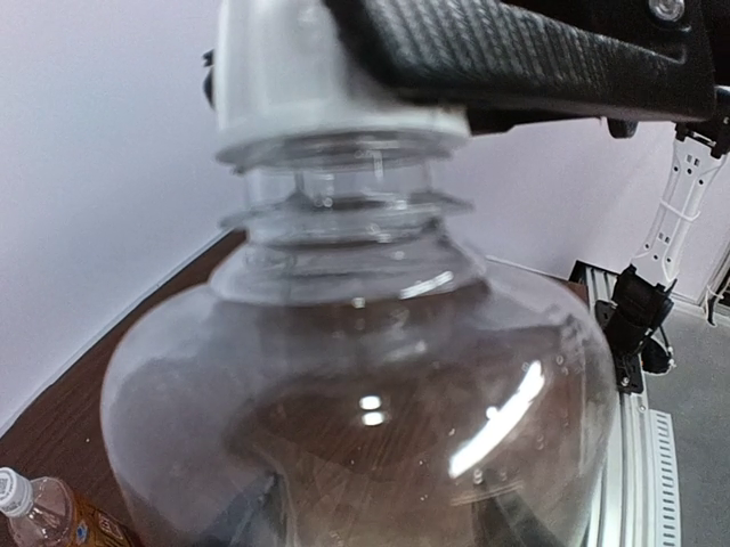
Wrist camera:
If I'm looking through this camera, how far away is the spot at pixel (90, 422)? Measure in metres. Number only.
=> 0.378
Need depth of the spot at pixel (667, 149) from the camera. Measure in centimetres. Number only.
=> 50.7
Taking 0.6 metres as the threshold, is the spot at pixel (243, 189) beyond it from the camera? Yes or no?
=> Yes.
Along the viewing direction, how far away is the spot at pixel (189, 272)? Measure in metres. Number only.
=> 0.638
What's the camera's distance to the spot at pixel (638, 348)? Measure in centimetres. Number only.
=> 47.8
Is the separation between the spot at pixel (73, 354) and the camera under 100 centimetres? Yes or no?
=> Yes.
